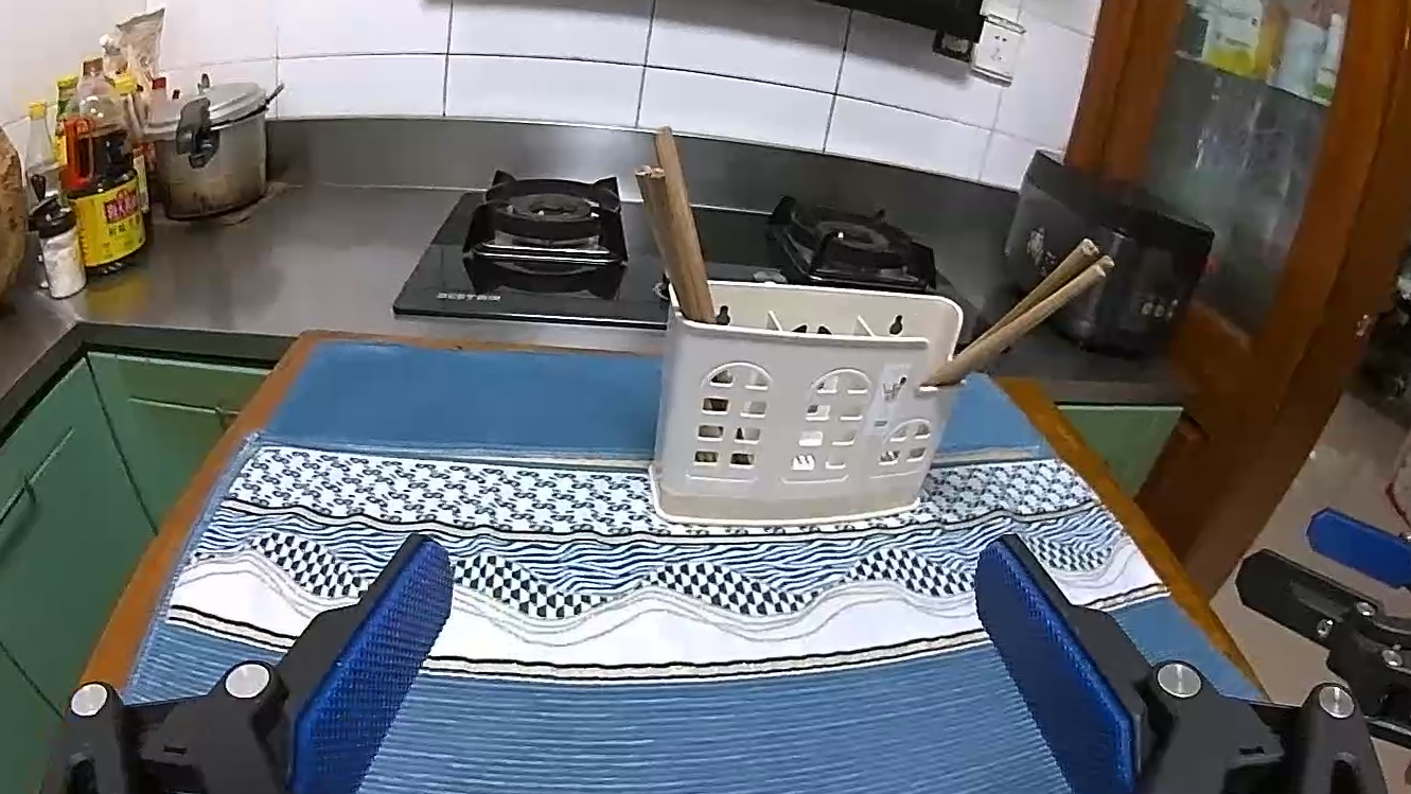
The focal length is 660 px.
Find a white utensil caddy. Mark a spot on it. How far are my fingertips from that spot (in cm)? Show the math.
Where the fingertips would meet: at (712, 526), depth ≈ 13.1 cm
White utensil caddy: at (787, 419), depth ≈ 38.1 cm
Ahead = object depth - fingertip depth = 38.1 - 13.1 = 25.0 cm
Right of the fingertips ≈ 4.3 cm
Down from the fingertips ≈ 0.2 cm
Total distance = √(ahead² + right² + down²) = √(25.0² + 4.3² + 0.2²) = 25.4 cm
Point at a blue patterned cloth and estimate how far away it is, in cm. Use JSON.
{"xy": [686, 782], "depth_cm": 25.7}
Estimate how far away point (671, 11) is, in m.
0.947
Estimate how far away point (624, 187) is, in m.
1.060
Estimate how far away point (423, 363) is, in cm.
53.5
